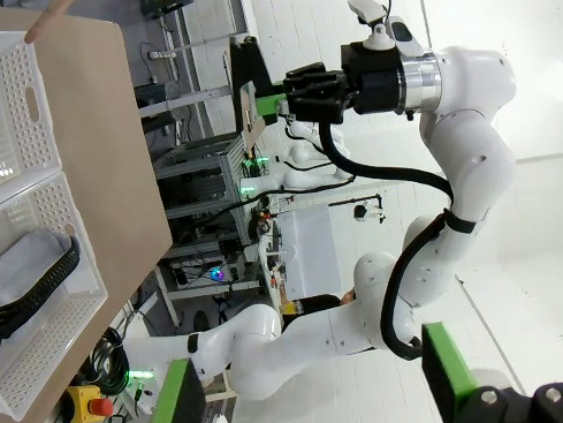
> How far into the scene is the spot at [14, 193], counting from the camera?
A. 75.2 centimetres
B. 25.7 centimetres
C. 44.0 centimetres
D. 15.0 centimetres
C. 44.0 centimetres
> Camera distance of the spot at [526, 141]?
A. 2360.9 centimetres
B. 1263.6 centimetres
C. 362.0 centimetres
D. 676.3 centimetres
C. 362.0 centimetres
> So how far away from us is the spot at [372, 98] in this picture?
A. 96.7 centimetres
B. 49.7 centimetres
B. 49.7 centimetres
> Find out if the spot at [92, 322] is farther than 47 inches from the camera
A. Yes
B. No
B. No
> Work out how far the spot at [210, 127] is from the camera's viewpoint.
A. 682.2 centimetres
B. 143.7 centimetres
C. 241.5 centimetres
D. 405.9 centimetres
D. 405.9 centimetres
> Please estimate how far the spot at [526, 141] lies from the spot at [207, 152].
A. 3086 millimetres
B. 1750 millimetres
A. 3086 millimetres
